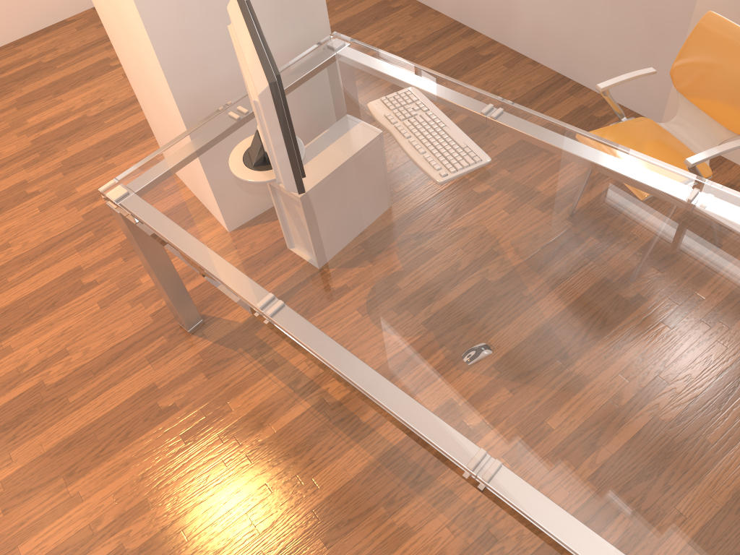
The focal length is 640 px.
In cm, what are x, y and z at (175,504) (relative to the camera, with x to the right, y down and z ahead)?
(-65, 75, 213)

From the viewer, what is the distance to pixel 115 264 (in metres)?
2.87

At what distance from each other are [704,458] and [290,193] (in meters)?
1.27

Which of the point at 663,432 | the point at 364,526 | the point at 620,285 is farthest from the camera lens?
the point at 364,526

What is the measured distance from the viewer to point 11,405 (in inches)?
96.7

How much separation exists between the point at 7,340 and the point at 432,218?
1.94 meters

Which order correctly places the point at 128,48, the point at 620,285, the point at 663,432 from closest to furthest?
1. the point at 663,432
2. the point at 620,285
3. the point at 128,48

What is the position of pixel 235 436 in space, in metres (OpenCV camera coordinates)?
(-0.48, 0.56, 2.27)

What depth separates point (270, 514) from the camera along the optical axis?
207cm

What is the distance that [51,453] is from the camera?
2.31m

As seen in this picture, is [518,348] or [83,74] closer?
[518,348]

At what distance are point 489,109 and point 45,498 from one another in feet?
6.53

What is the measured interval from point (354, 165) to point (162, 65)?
824mm

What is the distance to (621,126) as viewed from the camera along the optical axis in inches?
94.1

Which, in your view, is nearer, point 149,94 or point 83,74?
point 149,94

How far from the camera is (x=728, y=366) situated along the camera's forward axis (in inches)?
55.5

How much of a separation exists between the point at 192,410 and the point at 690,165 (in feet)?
6.18

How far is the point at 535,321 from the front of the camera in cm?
154

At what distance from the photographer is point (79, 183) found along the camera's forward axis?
3.27m

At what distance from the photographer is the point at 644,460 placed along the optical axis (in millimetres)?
1299

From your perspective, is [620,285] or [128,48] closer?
[620,285]

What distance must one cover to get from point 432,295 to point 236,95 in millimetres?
1330

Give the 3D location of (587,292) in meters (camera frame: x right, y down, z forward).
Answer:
(0.53, 0.04, 1.58)
